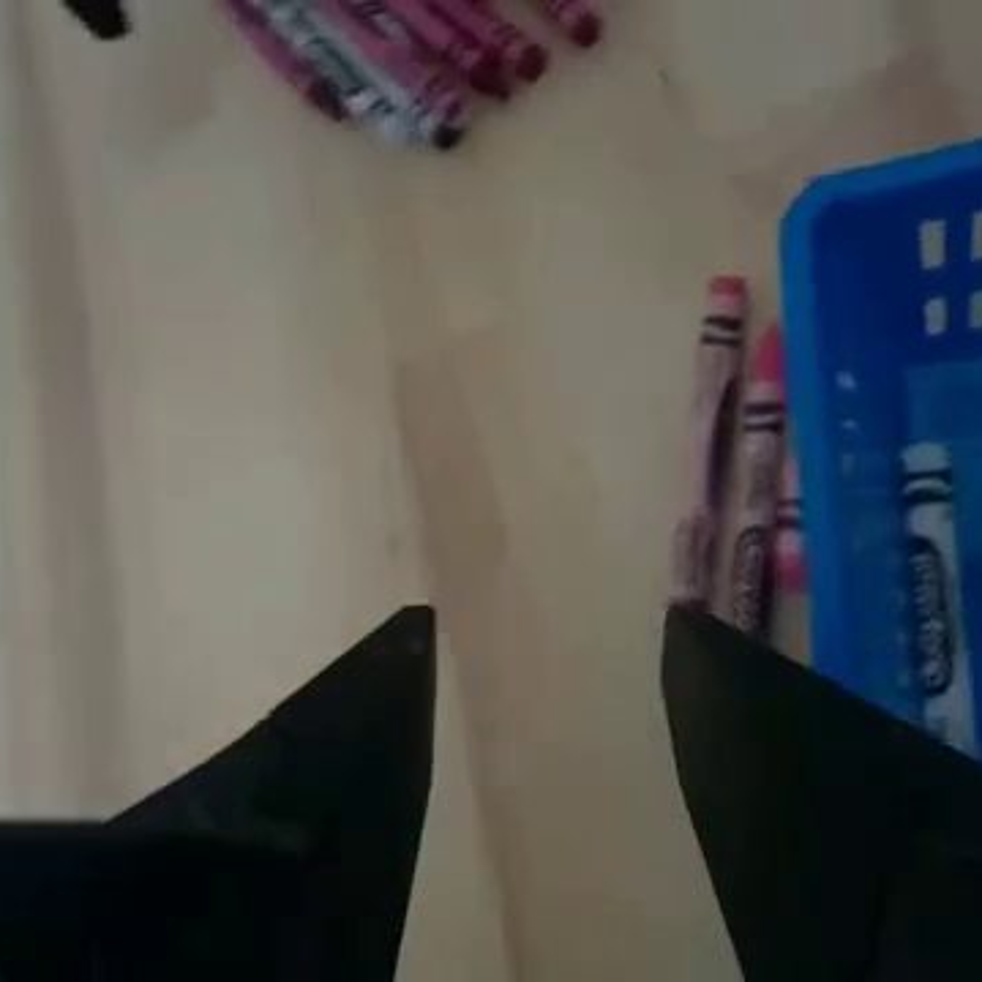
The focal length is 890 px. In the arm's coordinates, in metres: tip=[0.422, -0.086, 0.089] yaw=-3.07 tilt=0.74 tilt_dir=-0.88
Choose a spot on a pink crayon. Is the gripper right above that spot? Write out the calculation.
Pink crayon: at (724, 325)
Where the gripper would land: (724, 674)
Error right in the image: about 0.007 m
Error up in the image: about 0.073 m
Image right, in the arm's axes = (cos(yaw), sin(yaw)) = (cos(-3.07), sin(-3.07)) = (-0.997, -0.072)
Image up, in the arm's axes = (-sin(yaw), cos(yaw)) = (0.072, -0.997)
Move = error right * image right + error up * image up = 0.007 * (-0.997, -0.072) + 0.073 * (0.072, -0.997) = (-0.002, -0.073) m
Target = tip + move = (0.422, -0.086) + (-0.002, -0.073) = (0.420, -0.159) m
Distance to move = sqrt((-0.002)^2 + (-0.073)^2) = 0.073 m
Lined up (within 0.02 m)? 0.073 >= 0.02, so no
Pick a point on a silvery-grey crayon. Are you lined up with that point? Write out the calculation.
Silvery-grey crayon: at (928, 503)
Where the gripper would land: (724, 674)
Error right in the image: about 0.042 m
Error up in the image: about 0.030 m
Image right, in the arm's axes = (cos(yaw), sin(yaw)) = (cos(-3.07), sin(-3.07)) = (-0.997, -0.072)
Image up, in the arm's axes = (-sin(yaw), cos(yaw)) = (0.072, -0.997)
Move = error right * image right + error up * image up = 0.042 * (-0.997, -0.072) + 0.030 * (0.072, -0.997) = (-0.040, -0.033) m
Target = tip + move = (0.422, -0.086) + (-0.040, -0.033) = (0.382, -0.119) m
Distance to move = sqrt((-0.040)^2 + (-0.033)^2) = 0.052 m
Lined up (within 0.02 m)? 0.052 >= 0.02, so no
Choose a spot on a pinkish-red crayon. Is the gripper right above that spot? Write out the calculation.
Pinkish-red crayon: at (293, 69)
Where the gripper would land: (724, 674)
Error right in the image: about -0.109 m
Error up in the image: about 0.175 m
Image right, in the arm's axes = (cos(yaw), sin(yaw)) = (cos(-3.07), sin(-3.07)) = (-0.997, -0.072)
Image up, in the arm's axes = (-sin(yaw), cos(yaw)) = (0.072, -0.997)
Move = error right * image right + error up * image up = -0.109 * (-0.997, -0.072) + 0.175 * (0.072, -0.997) = (0.121, -0.167) m
Target = tip + move = (0.422, -0.086) + (0.121, -0.167) = (0.543, -0.253) m
Distance to move = sqrt(0.121^2 + (-0.167)^2) = 0.206 m
Lined up (within 0.02 m)? 0.206 >= 0.02, so no
